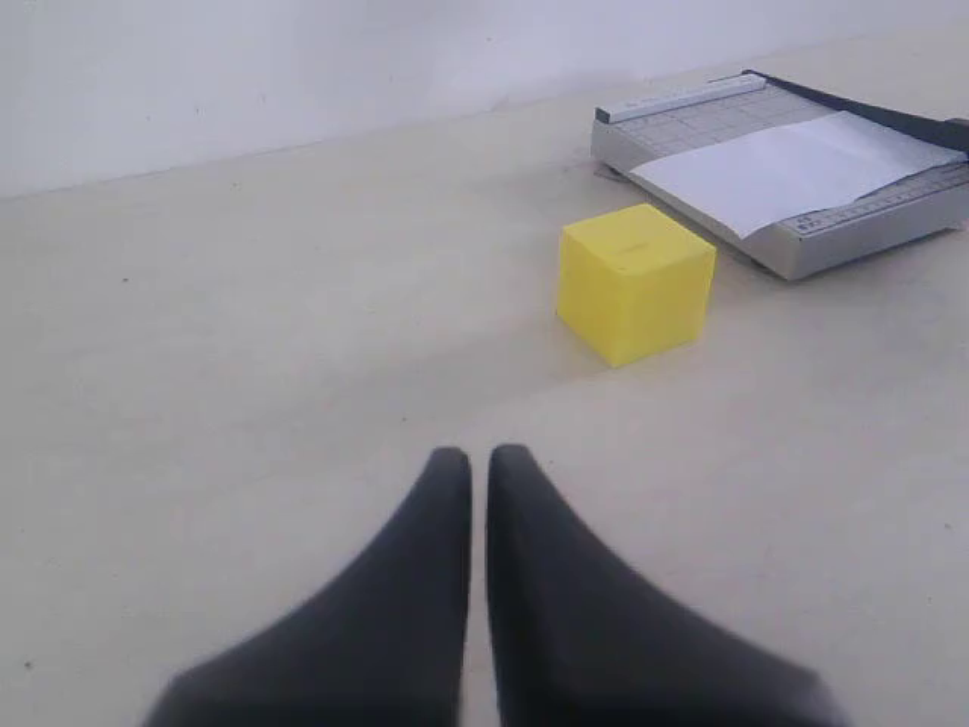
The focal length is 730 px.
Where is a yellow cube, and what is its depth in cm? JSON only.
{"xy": [636, 282], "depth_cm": 37.0}
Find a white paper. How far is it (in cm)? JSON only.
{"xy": [795, 164], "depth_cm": 51.6}
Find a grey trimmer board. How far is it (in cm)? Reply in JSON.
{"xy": [818, 243], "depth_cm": 44.7}
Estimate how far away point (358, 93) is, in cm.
64.7
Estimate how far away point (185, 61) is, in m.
0.575
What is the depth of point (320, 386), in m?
0.392
